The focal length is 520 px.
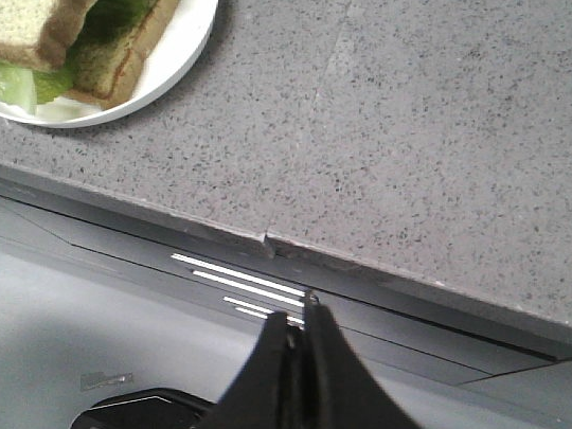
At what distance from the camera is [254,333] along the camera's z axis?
125.0 cm

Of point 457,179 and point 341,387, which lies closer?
point 341,387

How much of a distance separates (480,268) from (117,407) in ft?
3.382

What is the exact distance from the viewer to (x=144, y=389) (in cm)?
123.5

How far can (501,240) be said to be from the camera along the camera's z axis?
0.272m

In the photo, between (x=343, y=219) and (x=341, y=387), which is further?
(x=343, y=219)

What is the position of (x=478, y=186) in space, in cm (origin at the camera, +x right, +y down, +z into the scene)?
(10.4, -1.5, 28.4)

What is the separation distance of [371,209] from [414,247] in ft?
0.102

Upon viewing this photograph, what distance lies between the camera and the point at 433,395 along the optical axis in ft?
3.733

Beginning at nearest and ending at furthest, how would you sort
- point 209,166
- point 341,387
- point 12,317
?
1. point 341,387
2. point 209,166
3. point 12,317

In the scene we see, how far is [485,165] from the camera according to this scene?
0.287 m

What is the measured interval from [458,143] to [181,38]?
0.183 metres

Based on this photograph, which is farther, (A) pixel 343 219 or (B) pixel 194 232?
(B) pixel 194 232

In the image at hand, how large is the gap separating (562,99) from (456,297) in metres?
0.131

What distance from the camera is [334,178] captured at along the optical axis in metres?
0.295

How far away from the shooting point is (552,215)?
273mm

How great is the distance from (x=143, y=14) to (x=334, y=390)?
300mm

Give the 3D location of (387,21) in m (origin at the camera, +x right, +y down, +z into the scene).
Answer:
(0.064, -0.121, 0.327)

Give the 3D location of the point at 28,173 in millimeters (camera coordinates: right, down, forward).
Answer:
(-156, -25, 318)

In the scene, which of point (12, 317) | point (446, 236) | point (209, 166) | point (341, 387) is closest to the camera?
point (341, 387)

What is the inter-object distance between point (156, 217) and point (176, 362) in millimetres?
1019

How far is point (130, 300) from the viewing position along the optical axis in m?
1.305

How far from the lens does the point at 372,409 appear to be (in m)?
0.075
